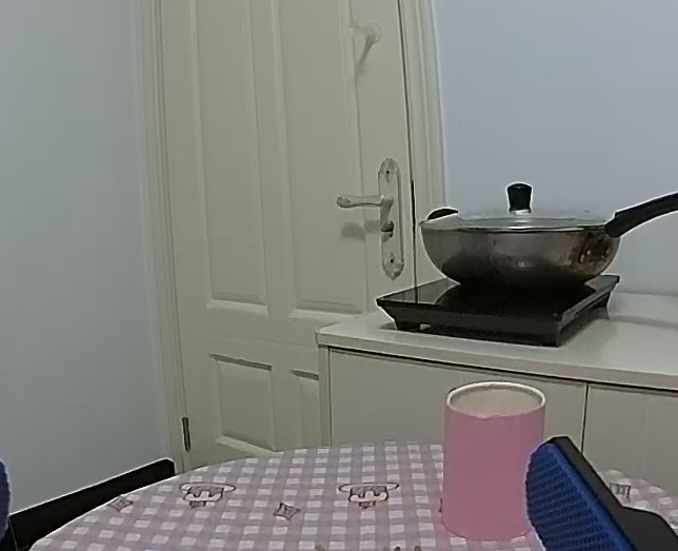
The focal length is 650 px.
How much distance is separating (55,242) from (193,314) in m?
0.446

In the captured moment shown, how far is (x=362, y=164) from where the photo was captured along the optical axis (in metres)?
1.421

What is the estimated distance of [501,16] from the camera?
117.4 cm

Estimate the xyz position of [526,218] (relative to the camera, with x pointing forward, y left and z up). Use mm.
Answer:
(931, -277, 82)

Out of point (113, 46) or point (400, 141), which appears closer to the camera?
point (400, 141)

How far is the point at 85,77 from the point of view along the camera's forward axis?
1716 mm

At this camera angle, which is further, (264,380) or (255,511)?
(264,380)

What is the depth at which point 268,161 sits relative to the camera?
159.2 centimetres

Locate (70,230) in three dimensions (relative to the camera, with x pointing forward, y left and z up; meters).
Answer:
(1.714, 0.748, 0.126)

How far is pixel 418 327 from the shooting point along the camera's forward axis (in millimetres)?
901

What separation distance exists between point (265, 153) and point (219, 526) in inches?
47.33

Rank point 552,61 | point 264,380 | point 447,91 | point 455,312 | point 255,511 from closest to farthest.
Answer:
1. point 255,511
2. point 455,312
3. point 552,61
4. point 447,91
5. point 264,380

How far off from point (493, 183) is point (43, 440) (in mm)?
1363

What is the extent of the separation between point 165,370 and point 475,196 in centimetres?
114.6

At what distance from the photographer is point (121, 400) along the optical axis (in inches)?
73.71

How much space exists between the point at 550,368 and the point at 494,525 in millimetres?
293

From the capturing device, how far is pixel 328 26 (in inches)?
56.09

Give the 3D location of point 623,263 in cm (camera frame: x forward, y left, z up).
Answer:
(111.4, -52.1, 1.9)

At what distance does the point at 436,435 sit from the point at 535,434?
0.369 metres

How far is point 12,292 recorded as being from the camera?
158.1 centimetres

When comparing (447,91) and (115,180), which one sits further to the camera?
(115,180)

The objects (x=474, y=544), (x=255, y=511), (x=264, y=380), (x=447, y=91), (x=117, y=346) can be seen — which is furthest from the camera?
(x=117, y=346)

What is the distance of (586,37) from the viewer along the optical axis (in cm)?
108.3
